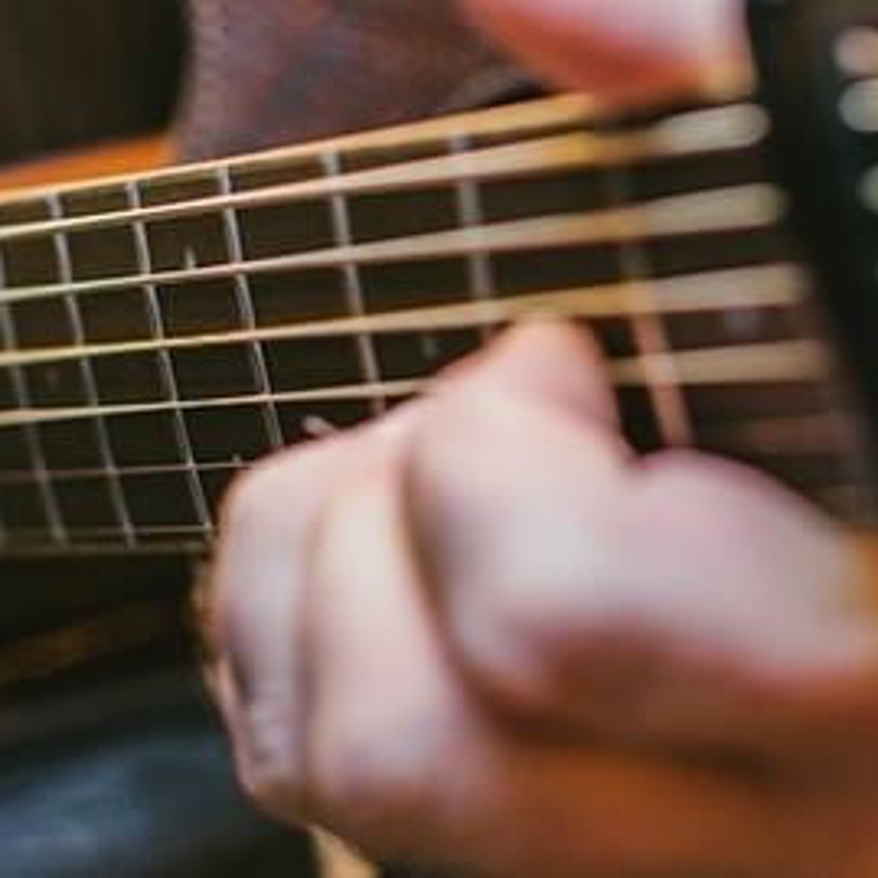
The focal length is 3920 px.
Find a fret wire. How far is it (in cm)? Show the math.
Pixel: (164, 357)
Edge pixels: (145, 187), (200, 527)
Apparent span = √((200 - 145)² + (527 - 187)²) = 344 px
True span ≈ 5.0 cm
Depth = focal length · true span / apparent span = 3920 · 5.0 / 344 = 57.0 cm
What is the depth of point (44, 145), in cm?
60.3
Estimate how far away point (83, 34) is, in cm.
59.3
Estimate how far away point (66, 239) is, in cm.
58.4
